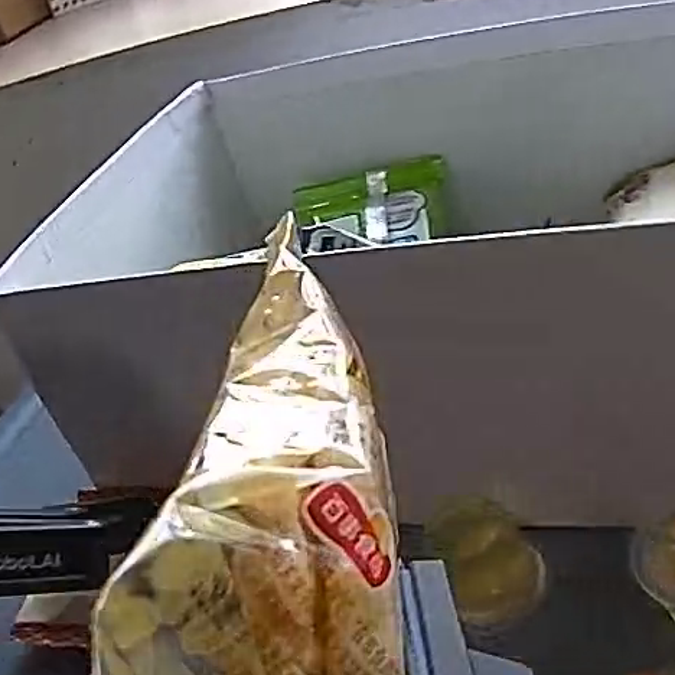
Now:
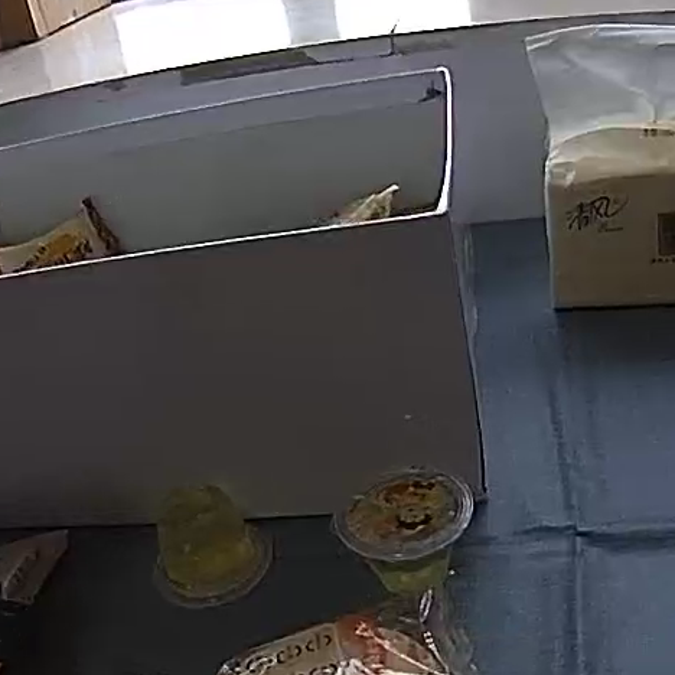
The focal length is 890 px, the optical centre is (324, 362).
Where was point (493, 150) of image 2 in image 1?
out of view
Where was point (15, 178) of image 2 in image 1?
[251, 114]
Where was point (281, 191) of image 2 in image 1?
[550, 128]
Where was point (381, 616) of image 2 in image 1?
out of view
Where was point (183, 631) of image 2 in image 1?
hidden
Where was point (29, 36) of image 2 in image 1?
out of view
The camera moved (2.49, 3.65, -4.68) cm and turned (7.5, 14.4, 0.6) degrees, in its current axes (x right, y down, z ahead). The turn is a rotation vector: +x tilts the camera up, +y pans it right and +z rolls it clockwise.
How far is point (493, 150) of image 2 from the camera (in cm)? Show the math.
Match in image 1: out of view, so can't triangulate
Depth by eye ≈ 53.8 cm
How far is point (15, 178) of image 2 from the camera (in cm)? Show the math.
Match in image 1: (251, 114)
Lens distortion: too large to triangulate
Depth by eye ≈ 50.6 cm
